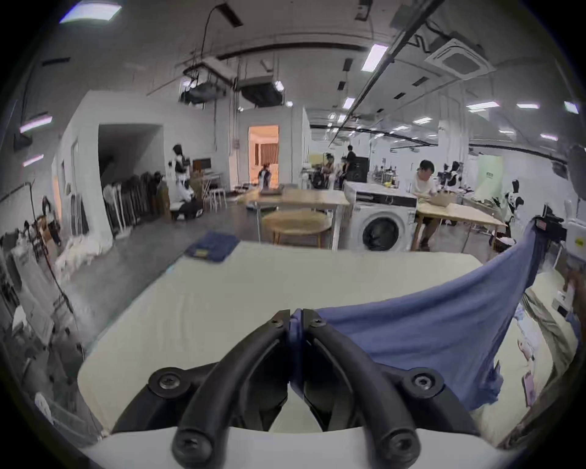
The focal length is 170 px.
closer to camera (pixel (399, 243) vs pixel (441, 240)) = Pixel (399, 243)
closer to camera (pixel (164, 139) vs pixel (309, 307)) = Pixel (309, 307)
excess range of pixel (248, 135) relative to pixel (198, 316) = 4.97 m
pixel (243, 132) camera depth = 5.42 m
